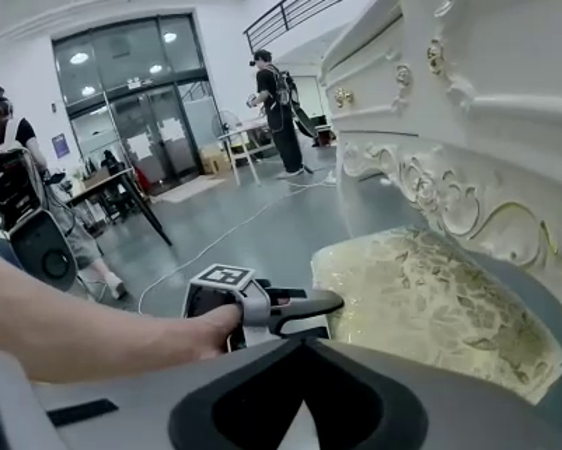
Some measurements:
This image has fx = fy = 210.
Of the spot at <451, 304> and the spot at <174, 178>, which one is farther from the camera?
spot at <174, 178>

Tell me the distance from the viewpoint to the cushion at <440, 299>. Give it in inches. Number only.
8.3

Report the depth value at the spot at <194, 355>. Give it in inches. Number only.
6.8

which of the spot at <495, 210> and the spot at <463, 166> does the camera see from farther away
spot at <463, 166>

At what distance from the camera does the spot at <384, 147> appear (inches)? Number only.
10.0

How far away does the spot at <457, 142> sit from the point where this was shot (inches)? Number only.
4.2

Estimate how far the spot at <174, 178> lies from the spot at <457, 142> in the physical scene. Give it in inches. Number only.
226.6

